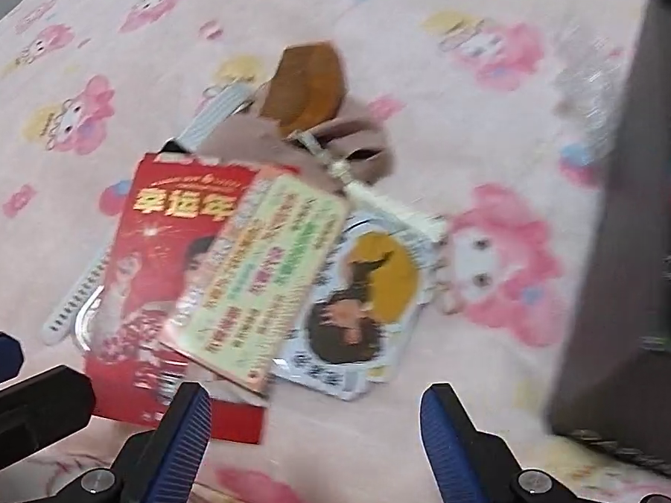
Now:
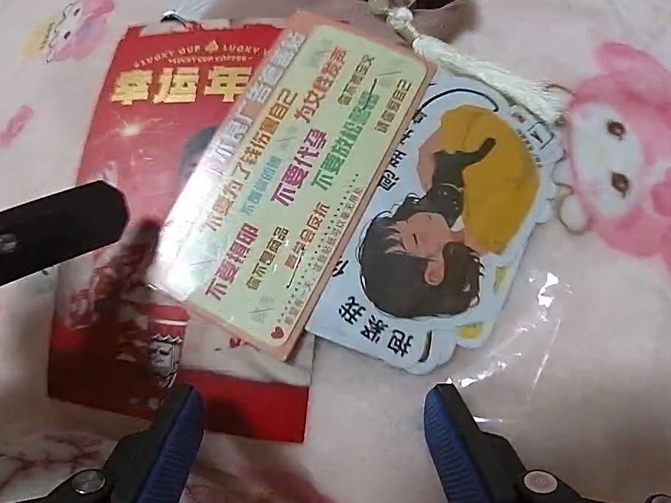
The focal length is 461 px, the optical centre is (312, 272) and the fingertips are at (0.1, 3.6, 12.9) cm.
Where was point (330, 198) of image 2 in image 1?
[286, 291]
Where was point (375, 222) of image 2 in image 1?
[315, 305]
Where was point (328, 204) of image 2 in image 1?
[285, 294]
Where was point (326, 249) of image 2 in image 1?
[284, 322]
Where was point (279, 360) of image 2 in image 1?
[251, 391]
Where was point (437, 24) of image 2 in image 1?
[364, 170]
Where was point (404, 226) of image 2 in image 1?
[333, 308]
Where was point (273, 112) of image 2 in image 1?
[249, 234]
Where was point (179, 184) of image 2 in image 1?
[185, 274]
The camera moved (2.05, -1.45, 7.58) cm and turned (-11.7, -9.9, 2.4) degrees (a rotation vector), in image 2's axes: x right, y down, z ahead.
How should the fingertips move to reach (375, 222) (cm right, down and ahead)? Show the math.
In image 1: (315, 305)
Lens distortion: too large to triangulate
Depth by eye ~ 13.1 cm
Right of the camera = (x - centre x) * depth / focal length = (375 - 312) * 13.1 / 461 = 1.8 cm
Down from the camera = (y - centre y) * depth / focal length = (222 - 272) * 13.1 / 461 = -1.4 cm
Offset = (right, down, depth) - fingertips = (1.8, -1.4, 13.1) - (0.1, 3.6, 12.9) = (1.7, -5.0, 0.2) cm
If I closed now, would that point be between the fingertips? no
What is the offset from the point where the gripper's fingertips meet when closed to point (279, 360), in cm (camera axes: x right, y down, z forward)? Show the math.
In image 1: (251, 391)
Lens distortion: small
Corrected for the turn = (251, 391) rotated by (11.7, 9.9, -2.4) degrees = (335, 294)
Shift in y = 294 - 360 = -66 px
Pixels from centre = 294 - 272 = 22 px
Depth = (focal length * move down - pixels from centre * move ahead) / shift = (461 * (-1.45) - 22 * 7.58) / (-66) = (-668.45 - 166.76) / (-66) = -835.21 / (-66) = 12.7 cm
Right of the camera = (x - centre x) * depth / focal length = (279 - 312) * 12.7 / 461 = -0.9 cm
Down from the camera = (y - centre y) * depth / focal length = (360 - 272) * 12.7 / 461 = 2.4 cm
Offset = (right, down, depth) - fingertips = (-0.9, 2.4, 12.7) - (0.1, 3.6, 12.9) = (-1.0, -1.2, -0.2) cm
If I closed now, would that point be between the fingertips? maybe
